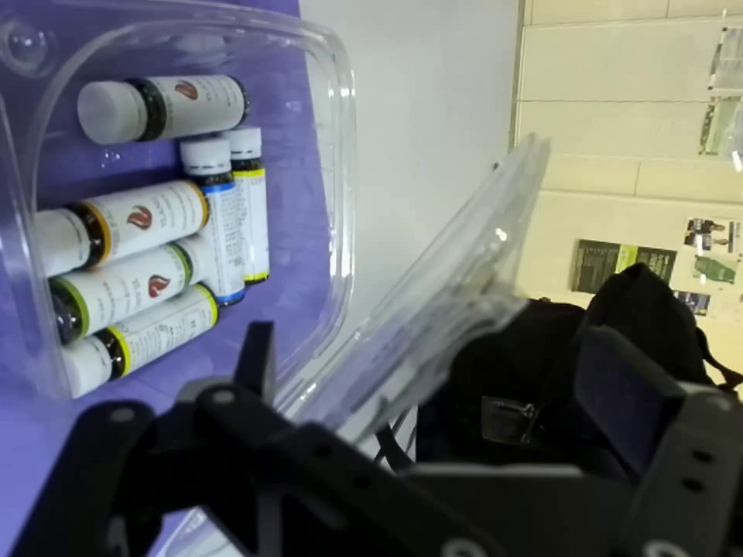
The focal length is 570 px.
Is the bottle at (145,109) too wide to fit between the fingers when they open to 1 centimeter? Yes.
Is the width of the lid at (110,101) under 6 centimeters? Yes.
